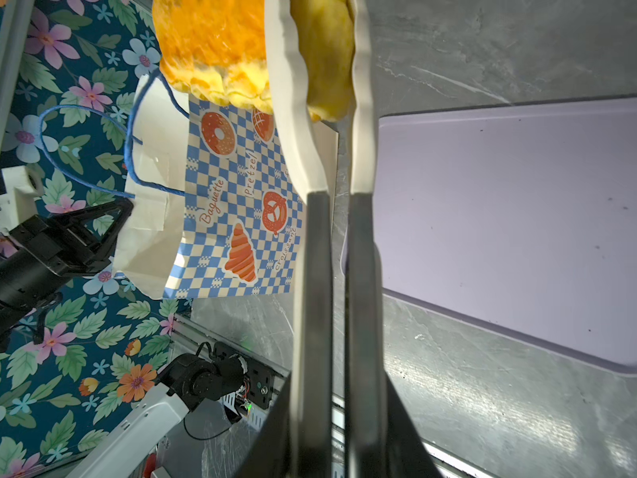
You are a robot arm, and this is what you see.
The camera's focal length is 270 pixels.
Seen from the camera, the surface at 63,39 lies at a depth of 58 centimetres.
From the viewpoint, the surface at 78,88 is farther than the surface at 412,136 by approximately 19 centimetres.
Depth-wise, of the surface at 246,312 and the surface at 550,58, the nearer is the surface at 550,58.
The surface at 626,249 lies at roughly 26 centimetres from the camera.
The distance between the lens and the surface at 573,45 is 30 centimetres.
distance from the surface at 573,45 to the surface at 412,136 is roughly 21 centimetres
